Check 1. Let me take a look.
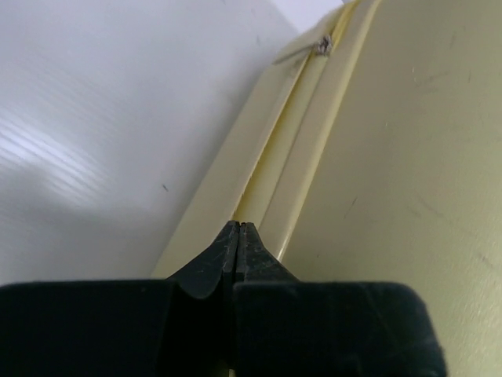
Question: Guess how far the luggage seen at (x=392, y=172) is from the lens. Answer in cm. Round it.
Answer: 13 cm

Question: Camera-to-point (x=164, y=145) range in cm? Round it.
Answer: 24 cm

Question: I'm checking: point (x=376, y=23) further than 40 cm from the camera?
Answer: No

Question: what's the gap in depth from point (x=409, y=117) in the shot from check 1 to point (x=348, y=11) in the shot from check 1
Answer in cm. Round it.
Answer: 4 cm

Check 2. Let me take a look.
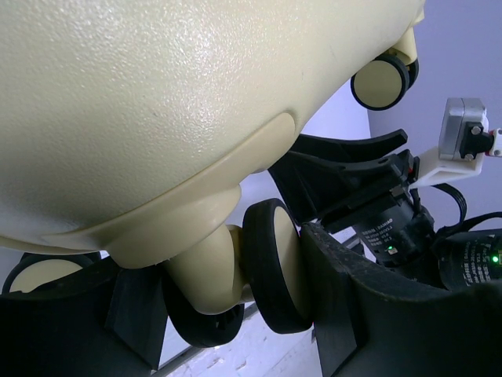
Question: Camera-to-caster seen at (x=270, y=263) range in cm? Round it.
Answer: 10 cm

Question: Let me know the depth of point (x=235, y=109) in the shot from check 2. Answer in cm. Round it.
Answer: 7 cm

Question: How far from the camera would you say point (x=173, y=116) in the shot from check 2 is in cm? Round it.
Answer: 6 cm

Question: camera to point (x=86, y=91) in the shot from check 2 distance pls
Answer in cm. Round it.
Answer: 5 cm

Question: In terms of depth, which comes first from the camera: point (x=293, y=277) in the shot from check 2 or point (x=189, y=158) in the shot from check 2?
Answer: Point (x=189, y=158) in the shot from check 2

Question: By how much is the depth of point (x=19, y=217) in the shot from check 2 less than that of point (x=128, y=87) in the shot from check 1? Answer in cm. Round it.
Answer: 16 cm

